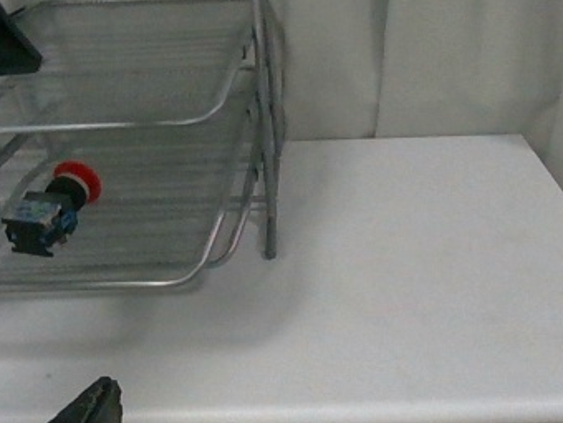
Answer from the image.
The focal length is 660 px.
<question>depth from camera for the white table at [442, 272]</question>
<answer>Approximately 0.585 meters</answer>
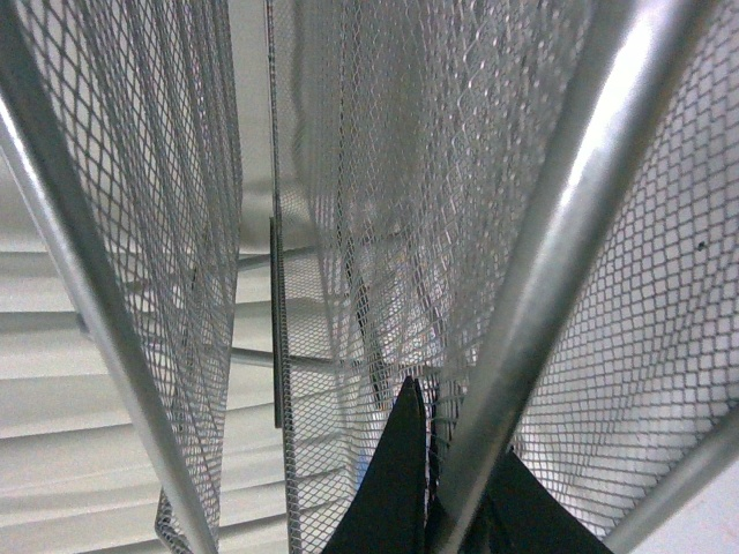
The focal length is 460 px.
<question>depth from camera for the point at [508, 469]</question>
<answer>Approximately 0.069 meters</answer>
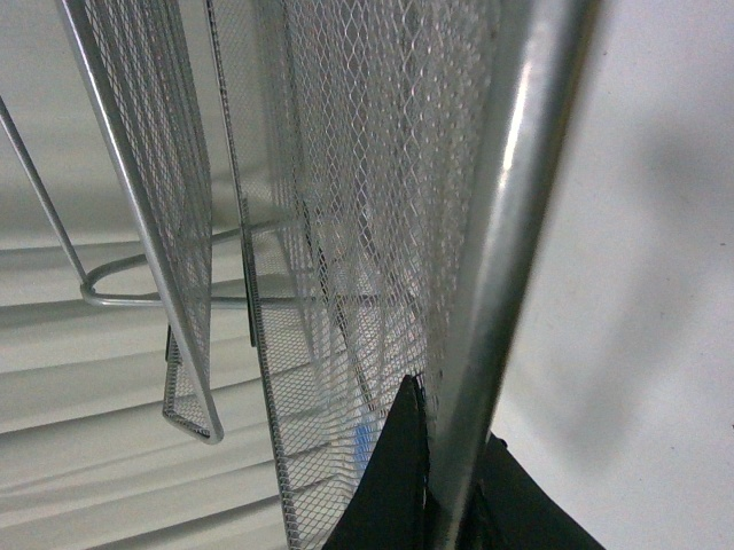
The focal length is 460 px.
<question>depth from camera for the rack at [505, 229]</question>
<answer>Approximately 0.056 meters</answer>
